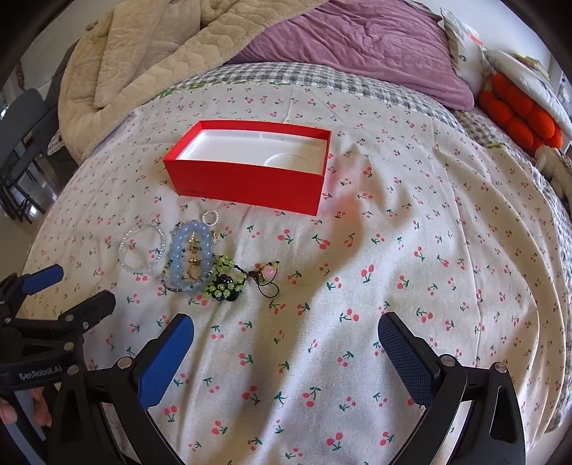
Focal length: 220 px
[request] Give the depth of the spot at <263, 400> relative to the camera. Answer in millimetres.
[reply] 141
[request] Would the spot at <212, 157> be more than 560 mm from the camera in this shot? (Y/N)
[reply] N
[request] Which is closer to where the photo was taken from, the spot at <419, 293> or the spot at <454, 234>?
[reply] spot at <419, 293>
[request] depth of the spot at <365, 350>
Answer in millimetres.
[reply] 163
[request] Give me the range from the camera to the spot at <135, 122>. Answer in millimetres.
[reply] 386
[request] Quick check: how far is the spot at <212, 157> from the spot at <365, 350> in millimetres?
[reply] 259
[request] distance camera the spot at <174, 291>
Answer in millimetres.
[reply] 191
